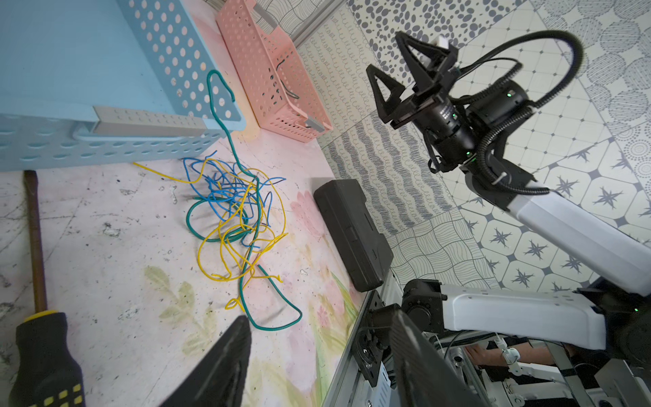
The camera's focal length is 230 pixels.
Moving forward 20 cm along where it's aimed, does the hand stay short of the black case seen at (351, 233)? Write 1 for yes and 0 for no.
1

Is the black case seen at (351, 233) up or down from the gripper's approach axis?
down

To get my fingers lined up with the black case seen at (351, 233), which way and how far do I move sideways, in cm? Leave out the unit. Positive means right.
+6.4

